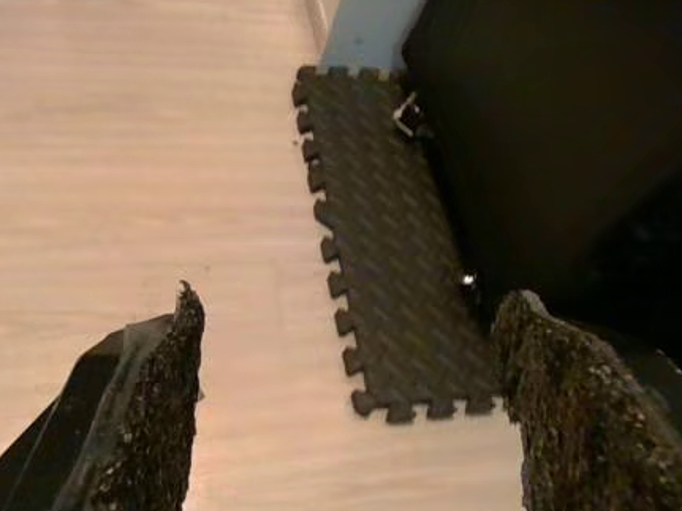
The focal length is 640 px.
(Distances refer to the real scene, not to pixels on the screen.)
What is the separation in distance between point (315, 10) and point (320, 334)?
1.724 feet

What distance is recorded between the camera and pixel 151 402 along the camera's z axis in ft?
0.25

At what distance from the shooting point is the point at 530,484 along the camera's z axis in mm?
94

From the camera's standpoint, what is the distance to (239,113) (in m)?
0.94

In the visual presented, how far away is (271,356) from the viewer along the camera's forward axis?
0.78 metres

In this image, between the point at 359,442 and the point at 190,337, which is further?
the point at 359,442

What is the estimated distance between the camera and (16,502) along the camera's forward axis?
0.198ft

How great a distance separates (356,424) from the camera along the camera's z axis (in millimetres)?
766

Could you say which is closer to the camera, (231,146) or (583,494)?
(583,494)

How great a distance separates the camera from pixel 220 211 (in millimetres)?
861

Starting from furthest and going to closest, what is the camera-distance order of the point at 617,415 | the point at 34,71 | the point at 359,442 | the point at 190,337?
1. the point at 34,71
2. the point at 359,442
3. the point at 190,337
4. the point at 617,415

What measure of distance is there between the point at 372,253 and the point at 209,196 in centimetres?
23.2

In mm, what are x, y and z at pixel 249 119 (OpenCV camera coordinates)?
(-135, -198, 943)

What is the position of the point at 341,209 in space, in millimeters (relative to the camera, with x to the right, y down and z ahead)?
(-2, -62, 892)

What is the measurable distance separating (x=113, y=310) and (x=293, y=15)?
58.1 cm

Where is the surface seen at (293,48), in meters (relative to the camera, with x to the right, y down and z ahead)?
(-0.077, -0.326, 1.030)

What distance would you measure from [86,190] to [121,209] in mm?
54

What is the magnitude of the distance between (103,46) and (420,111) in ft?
1.57

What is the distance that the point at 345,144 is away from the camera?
37.23 inches

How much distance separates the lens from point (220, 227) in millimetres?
850

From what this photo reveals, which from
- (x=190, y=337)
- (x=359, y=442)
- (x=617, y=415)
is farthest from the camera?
(x=359, y=442)

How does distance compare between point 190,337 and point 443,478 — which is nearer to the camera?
point 190,337

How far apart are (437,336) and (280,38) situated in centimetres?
53.5
